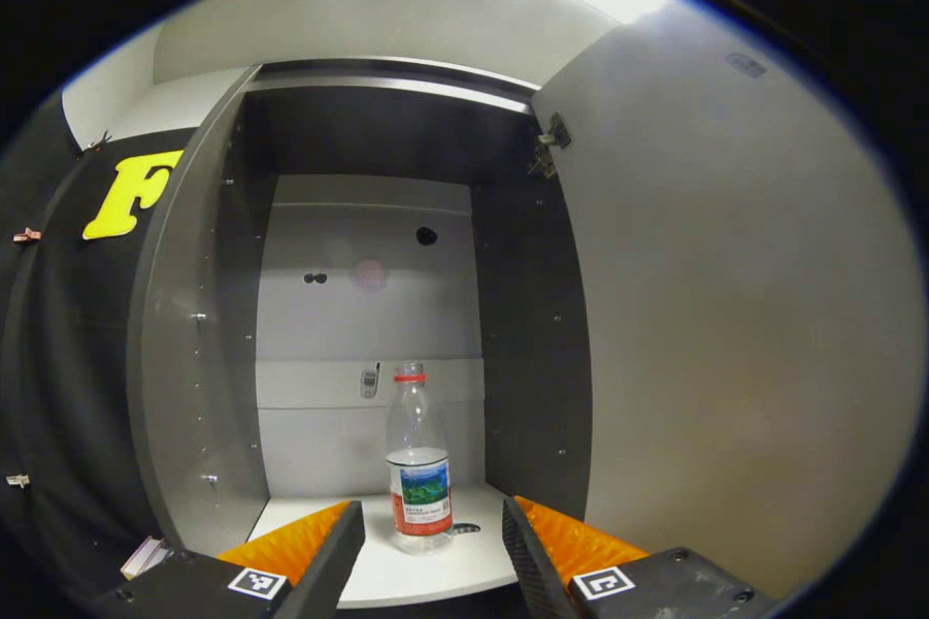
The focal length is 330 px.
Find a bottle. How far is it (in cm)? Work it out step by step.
Position in the image: (418, 462)
Opposite edges: (386, 455), (447, 450)
Apparent span = √((447 − 386)² + (455 − 450)²) = 61 px
True span ≈ 5.8 cm
Depth = focal length × true span ÷ apparent span = 330 × 5.8 ÷ 61 = 31.4 cm
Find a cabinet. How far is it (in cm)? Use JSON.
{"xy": [208, 364], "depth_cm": 25.9}
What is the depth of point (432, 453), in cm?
29.5
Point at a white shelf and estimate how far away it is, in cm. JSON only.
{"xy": [415, 569], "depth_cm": 25.2}
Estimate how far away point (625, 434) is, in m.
0.223
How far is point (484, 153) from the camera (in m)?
0.415
